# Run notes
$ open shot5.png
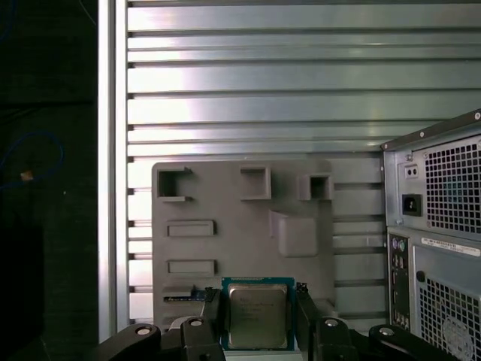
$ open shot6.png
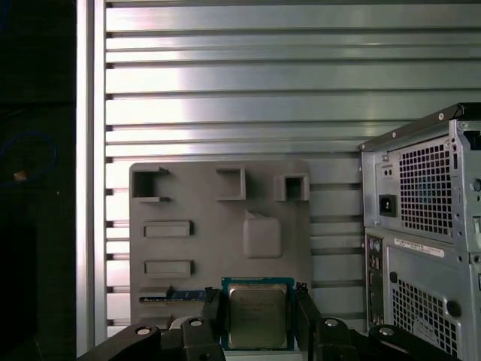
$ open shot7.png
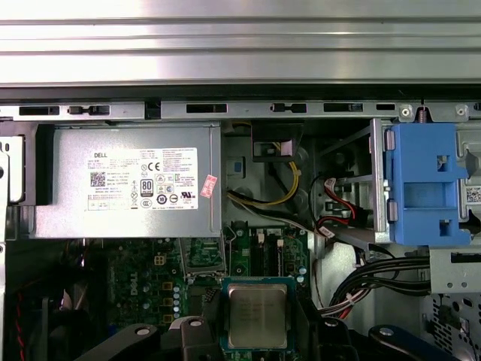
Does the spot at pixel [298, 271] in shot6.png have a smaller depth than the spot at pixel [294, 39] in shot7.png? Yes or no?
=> No.
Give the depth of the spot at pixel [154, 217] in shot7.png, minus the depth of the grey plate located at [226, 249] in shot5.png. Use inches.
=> -6.0 inches.
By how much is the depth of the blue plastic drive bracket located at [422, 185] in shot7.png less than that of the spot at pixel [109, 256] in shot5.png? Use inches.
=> 6.3 inches.
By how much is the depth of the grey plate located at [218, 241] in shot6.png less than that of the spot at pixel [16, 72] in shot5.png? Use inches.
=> 34.1 inches.
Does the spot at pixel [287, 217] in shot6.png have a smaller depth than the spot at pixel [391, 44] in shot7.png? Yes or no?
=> No.
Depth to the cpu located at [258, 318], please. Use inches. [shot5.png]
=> Approx. 5.8 inches.
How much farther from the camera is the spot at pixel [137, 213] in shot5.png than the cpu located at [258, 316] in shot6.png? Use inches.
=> 8.6 inches.
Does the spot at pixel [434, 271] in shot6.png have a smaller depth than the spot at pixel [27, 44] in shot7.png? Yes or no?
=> No.
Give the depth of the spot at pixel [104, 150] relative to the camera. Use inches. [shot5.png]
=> Approx. 14.5 inches.
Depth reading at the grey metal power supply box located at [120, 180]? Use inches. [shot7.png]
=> Approx. 8.1 inches.
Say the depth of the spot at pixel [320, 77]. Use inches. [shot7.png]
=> Approx. 7.5 inches.
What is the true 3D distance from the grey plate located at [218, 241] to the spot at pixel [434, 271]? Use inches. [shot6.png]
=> Approx. 8.6 inches.
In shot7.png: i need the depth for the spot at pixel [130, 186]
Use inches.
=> Approx. 8.1 inches.
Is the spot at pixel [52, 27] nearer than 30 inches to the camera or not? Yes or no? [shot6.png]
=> No.
